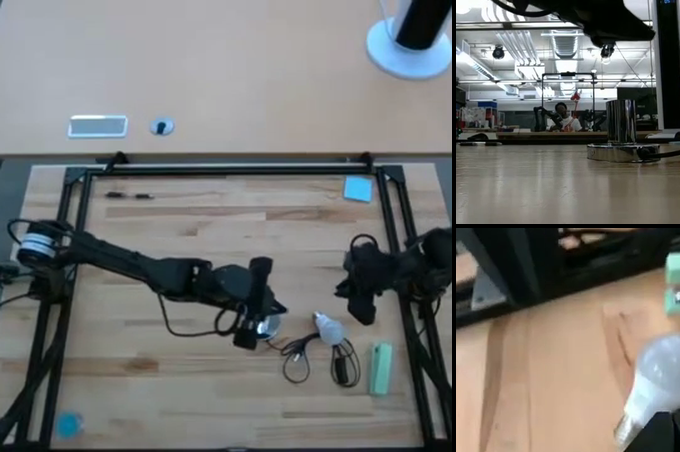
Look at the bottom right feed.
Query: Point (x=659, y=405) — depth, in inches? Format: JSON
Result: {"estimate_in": 10.1}
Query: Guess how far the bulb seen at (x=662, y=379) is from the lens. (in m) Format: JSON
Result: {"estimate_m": 0.252}
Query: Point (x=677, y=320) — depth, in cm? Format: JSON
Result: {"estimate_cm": 36.5}
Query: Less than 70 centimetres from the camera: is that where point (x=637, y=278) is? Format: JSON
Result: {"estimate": true}
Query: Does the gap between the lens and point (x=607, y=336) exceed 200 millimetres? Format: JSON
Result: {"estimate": true}
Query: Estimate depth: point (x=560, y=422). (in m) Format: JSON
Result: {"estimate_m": 0.326}
